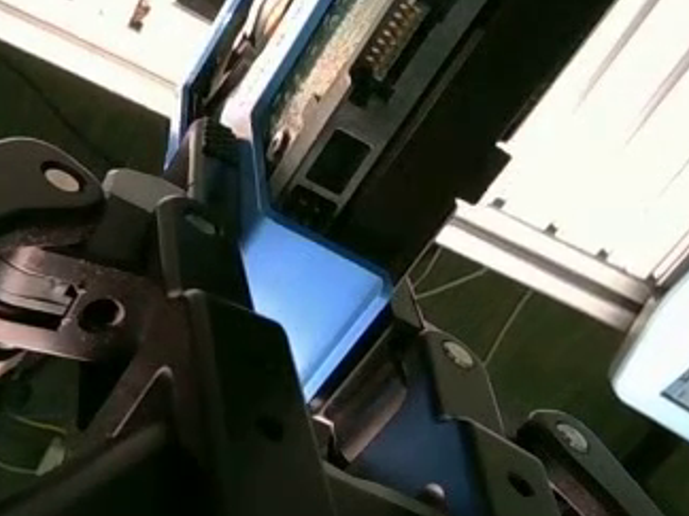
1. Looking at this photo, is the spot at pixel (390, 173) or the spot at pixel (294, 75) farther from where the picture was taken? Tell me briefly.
the spot at pixel (294, 75)
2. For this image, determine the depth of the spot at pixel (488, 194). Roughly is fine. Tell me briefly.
Somewhere near 0.53 m.
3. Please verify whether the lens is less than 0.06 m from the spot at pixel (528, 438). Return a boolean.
false
